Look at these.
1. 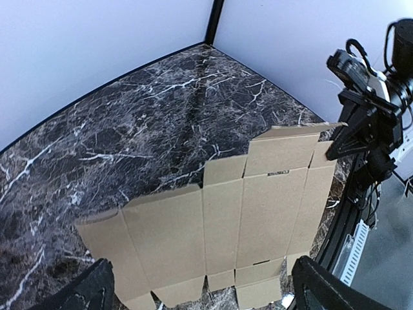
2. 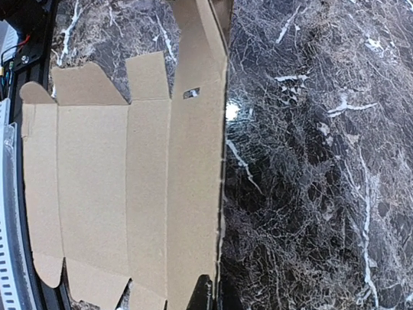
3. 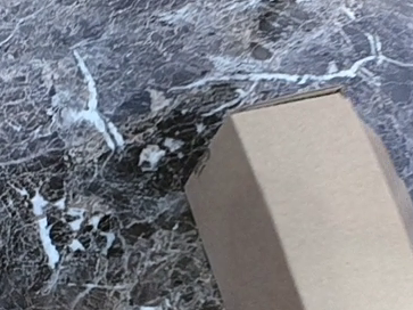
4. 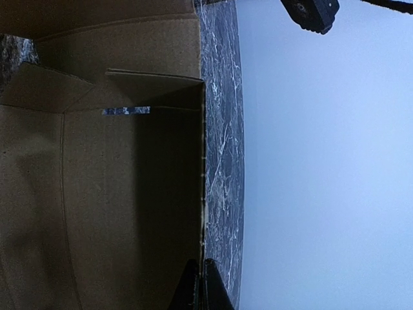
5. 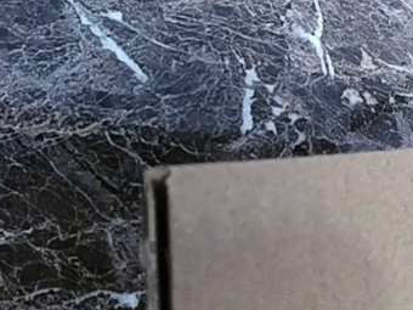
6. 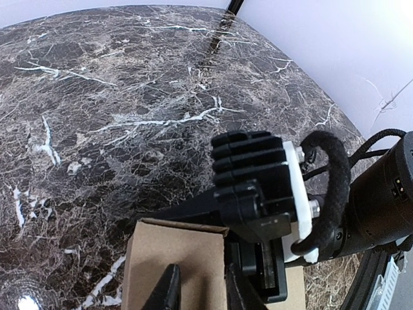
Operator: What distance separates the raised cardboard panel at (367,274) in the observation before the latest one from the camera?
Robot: 5.3 cm.
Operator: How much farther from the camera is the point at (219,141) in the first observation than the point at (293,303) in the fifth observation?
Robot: 49.1 cm.
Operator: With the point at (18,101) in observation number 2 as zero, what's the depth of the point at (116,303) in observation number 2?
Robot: -9.0 cm.
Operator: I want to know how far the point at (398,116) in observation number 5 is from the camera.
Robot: 24.7 cm.
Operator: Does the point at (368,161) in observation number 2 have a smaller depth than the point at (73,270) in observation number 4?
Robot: No.
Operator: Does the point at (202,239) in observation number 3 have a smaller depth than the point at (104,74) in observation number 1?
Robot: Yes.
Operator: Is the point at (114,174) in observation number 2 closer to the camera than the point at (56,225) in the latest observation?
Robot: No.
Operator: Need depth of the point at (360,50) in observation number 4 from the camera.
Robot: 50.1 cm.
